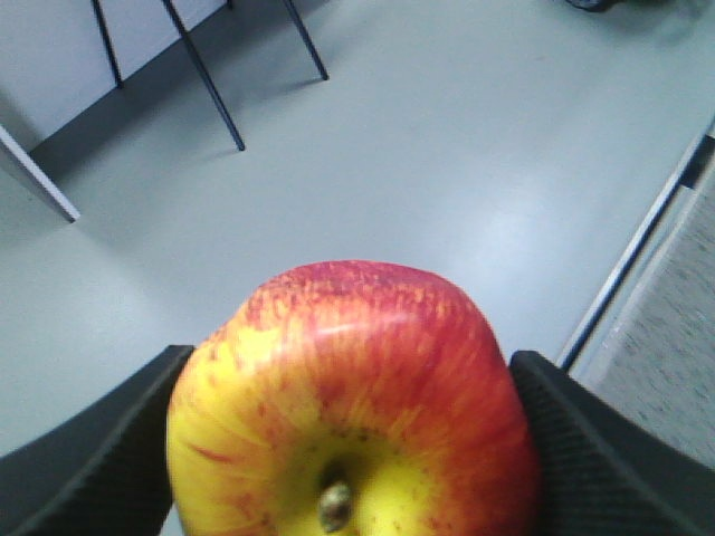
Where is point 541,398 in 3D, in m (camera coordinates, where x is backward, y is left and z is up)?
(-0.090, -0.030, -0.024)

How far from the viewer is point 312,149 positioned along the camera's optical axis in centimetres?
151.7

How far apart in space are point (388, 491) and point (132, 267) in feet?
4.559

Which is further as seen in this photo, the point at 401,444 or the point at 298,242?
the point at 298,242

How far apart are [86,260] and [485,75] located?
1.201 m

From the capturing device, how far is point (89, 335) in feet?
4.174

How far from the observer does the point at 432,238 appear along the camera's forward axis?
1340 mm

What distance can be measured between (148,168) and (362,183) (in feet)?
1.968

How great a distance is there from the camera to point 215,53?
1762 millimetres

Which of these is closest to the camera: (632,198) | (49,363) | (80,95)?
(49,363)

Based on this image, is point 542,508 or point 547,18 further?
point 547,18

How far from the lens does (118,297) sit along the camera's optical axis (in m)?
1.319

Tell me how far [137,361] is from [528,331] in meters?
0.844

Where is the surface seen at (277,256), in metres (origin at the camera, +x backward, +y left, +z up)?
(-1.347, 0.192, -0.016)

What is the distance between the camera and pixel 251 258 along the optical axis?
1.349 m

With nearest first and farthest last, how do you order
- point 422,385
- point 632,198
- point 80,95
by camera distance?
1. point 422,385
2. point 632,198
3. point 80,95

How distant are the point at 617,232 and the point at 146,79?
4.653 feet

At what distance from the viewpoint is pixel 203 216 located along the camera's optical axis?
4.680ft

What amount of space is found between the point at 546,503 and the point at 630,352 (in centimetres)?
22.2

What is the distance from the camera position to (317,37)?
1761 mm

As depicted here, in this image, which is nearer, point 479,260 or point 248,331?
point 248,331

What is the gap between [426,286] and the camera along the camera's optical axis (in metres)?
0.097

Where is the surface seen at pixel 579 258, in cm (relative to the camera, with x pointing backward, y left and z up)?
(-128.0, -51.6, -2.1)
